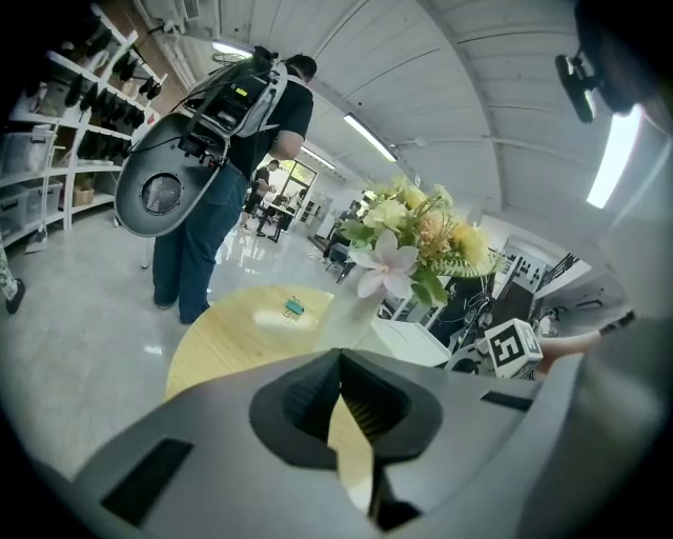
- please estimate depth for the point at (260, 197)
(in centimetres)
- approximately 305.9 centimetres
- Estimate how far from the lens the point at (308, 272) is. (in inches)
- approximately 110.6 inches
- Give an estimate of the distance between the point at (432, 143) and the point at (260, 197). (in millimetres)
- approximately 3403 millimetres
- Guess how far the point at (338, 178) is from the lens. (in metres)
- approximately 4.449 metres
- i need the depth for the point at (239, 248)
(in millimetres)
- approximately 2209 millimetres
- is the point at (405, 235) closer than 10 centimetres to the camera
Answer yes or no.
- no
